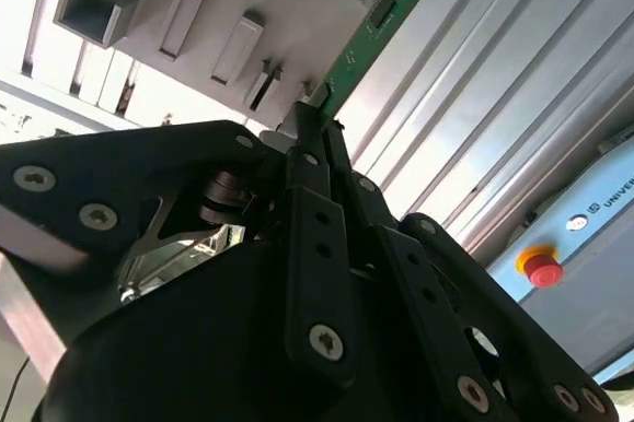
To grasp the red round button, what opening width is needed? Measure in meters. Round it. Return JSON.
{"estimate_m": 0.03}
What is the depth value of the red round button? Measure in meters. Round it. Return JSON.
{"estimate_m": 0.37}
